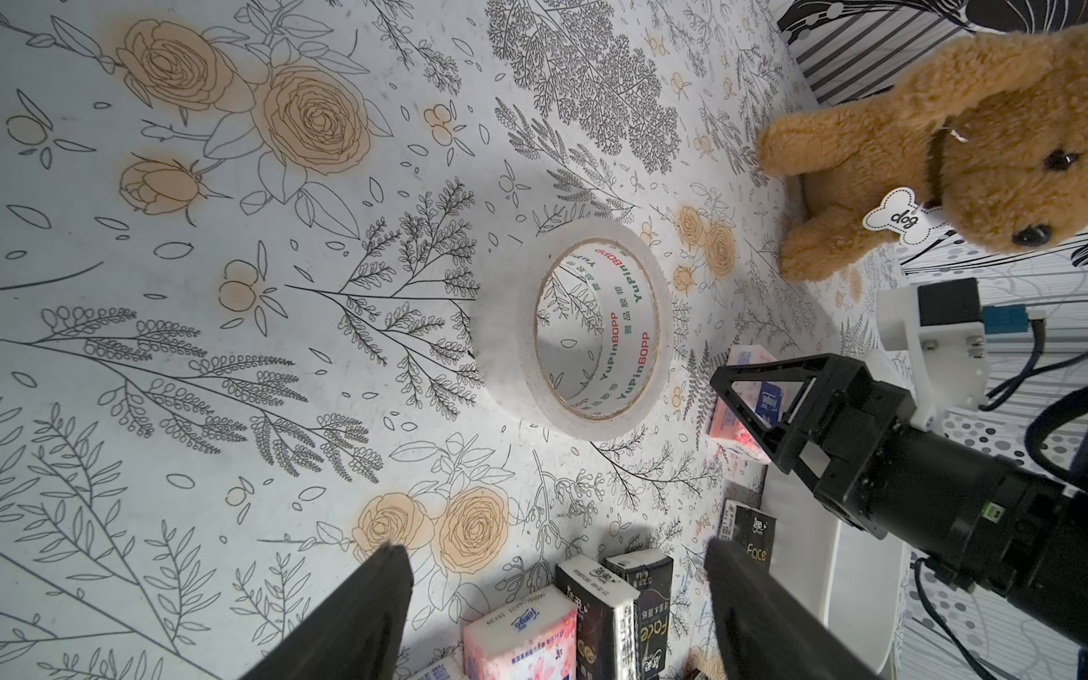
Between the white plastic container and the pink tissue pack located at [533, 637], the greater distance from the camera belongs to the white plastic container.
